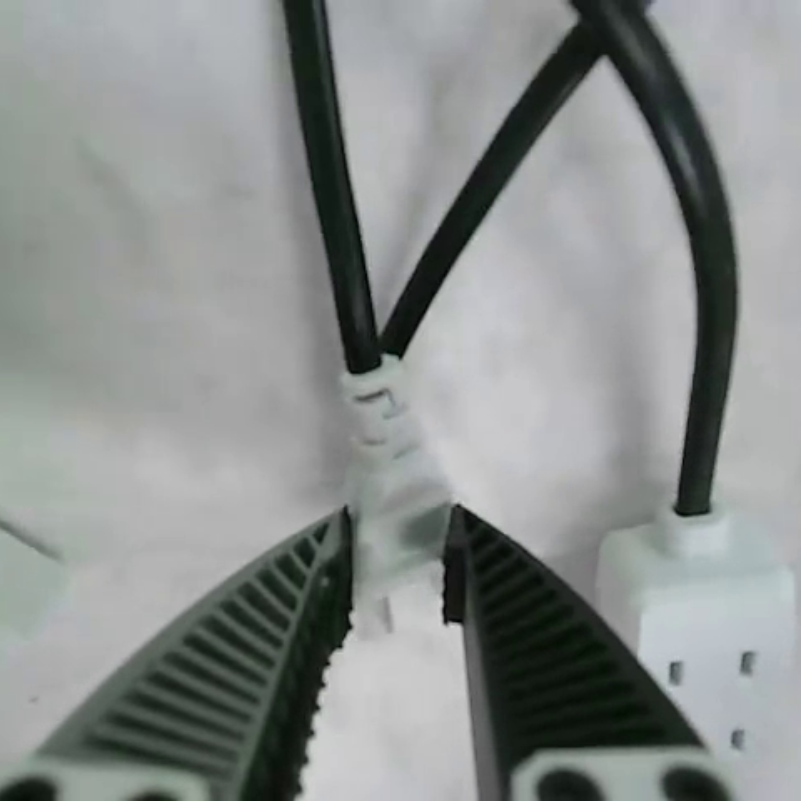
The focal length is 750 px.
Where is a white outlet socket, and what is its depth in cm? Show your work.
Location: (698, 591)
Edges: (645, 526), (772, 682)
Apparent size = √((772 − 645)² + (682 − 526)²) = 201 px
Real size ≈ 3.5 cm
Distance from the camera = focal length × real size ÷ apparent size = 750 × 3.5 ÷ 201 = 13.1 cm
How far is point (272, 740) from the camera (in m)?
0.085
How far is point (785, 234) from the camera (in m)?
0.115
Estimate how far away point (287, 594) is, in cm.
10.6
